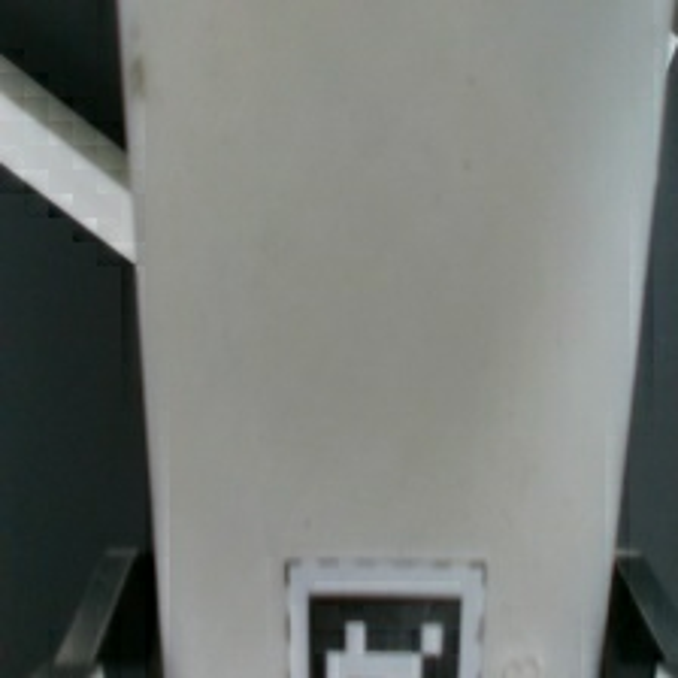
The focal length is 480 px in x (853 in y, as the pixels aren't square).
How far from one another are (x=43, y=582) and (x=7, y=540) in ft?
0.094

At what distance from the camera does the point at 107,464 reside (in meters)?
0.315

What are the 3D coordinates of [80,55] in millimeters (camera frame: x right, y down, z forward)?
(-145, -86, 265)

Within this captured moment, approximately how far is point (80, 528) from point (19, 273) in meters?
0.102

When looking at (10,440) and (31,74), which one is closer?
(31,74)

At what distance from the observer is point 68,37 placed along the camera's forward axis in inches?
10.35

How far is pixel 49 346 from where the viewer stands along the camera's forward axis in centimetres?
30.0

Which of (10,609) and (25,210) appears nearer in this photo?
(25,210)

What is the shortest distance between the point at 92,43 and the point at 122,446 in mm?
140

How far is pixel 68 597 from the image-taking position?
0.338m

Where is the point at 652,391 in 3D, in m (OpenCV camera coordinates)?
(0.193, 0.021, 0.300)

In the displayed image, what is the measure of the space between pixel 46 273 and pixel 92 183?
0.200 ft

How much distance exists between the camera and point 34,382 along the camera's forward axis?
1.001ft

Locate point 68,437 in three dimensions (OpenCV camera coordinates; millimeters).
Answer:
(-179, 38, 311)

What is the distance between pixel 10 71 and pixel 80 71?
35 mm

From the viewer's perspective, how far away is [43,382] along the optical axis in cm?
30.4

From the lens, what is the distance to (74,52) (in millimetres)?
265

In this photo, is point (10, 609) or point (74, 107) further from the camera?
point (10, 609)

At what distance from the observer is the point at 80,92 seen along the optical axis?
26.9 cm

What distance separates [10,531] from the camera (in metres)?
0.327

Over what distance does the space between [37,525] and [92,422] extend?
0.064 metres
